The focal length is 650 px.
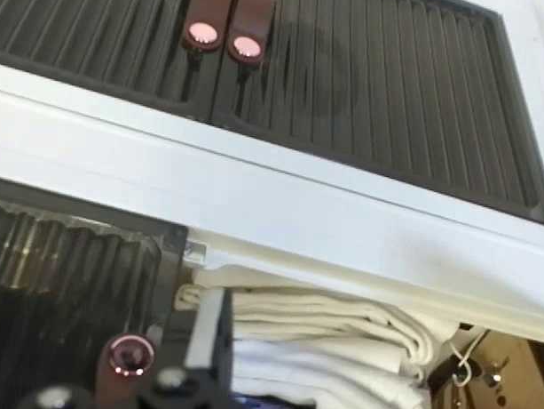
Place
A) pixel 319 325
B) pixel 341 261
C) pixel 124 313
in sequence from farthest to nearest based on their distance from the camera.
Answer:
pixel 319 325
pixel 341 261
pixel 124 313

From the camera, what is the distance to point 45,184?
0.275 meters

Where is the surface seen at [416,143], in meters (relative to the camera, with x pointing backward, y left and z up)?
(-0.368, -0.082, 0.034)

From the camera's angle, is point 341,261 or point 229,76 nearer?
point 341,261

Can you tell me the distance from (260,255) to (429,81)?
0.621 ft

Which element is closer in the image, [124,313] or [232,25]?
[124,313]

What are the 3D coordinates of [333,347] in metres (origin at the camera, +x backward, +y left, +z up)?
(-0.343, -0.033, -0.076)

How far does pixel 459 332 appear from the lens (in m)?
0.366

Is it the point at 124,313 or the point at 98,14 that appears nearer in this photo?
the point at 124,313

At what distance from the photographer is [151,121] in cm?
31.7

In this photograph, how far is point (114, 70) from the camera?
1.110 feet

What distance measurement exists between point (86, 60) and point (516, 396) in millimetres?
291

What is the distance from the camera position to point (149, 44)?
1.183ft

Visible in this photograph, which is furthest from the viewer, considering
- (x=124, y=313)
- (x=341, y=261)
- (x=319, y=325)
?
(x=319, y=325)

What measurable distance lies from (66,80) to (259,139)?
9.8 cm

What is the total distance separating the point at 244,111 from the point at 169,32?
0.225 feet

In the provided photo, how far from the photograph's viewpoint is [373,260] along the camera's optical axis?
0.982 ft

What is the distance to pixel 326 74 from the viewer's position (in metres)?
0.389

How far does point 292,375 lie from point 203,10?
216 mm

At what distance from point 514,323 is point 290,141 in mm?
143

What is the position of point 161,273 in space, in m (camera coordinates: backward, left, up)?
(-0.267, 0.045, -0.028)

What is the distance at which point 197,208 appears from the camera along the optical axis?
0.291 meters

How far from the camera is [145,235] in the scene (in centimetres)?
27.5
